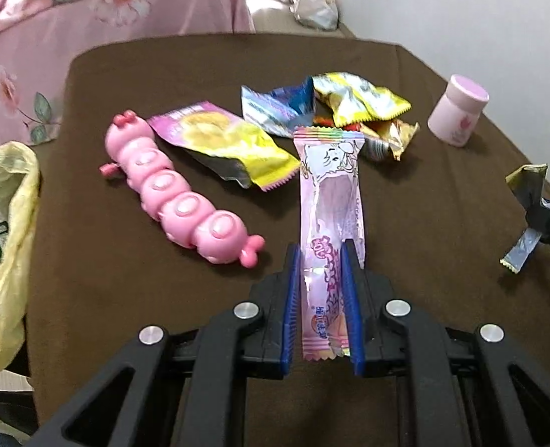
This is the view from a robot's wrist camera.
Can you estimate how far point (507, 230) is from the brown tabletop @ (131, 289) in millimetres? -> 301 mm
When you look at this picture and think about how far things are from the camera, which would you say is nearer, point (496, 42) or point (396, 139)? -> Point (396, 139)
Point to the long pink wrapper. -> (331, 209)
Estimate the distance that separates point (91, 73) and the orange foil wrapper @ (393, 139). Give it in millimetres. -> 349 mm
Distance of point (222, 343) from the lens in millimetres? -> 70 mm
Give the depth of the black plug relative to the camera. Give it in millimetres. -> I don't see the black plug anywhere in the frame.
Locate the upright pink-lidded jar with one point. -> (458, 109)
